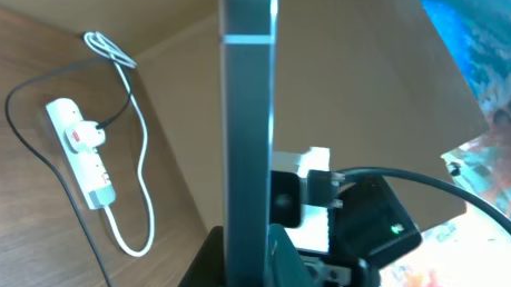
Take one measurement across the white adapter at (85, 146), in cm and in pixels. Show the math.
Actual size ~ 20.2 cm
Edge pixels: (65, 98), (109, 203)
Size in pixels = sqrt((109 - 65)**2 + (203 - 98)**2) = 114 px
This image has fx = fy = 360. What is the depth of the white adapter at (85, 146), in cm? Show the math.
Distance = focal length * actual size / size in pixels = 360 * 20.2 / 114 = 63.8 cm
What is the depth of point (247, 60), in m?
0.060
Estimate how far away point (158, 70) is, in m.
1.050
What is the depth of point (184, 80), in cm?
103.4
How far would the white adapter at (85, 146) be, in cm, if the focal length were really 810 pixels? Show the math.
Distance = focal length * actual size / size in pixels = 810 * 20.2 / 114 = 143.5 cm
